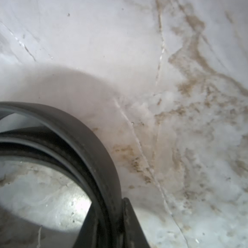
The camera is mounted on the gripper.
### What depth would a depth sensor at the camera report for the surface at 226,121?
The scene depth at the surface at 226,121 is 4 inches.

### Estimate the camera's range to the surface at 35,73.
Seen from the camera, the surface at 35,73 lies at a depth of 4 inches.

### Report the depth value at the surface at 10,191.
Along the camera's viewing axis, the surface at 10,191 is 4 inches out.

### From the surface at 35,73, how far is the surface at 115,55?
The surface at 115,55 lies at a distance from the surface at 35,73 of about 2 inches.

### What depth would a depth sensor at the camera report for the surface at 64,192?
Relative to the camera, the surface at 64,192 sits at a depth of 4 inches.

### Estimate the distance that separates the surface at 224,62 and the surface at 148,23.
The direct distance between the surface at 224,62 and the surface at 148,23 works out to 2 inches.

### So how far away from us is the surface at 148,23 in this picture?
In this image, the depth of the surface at 148,23 is roughly 4 inches.

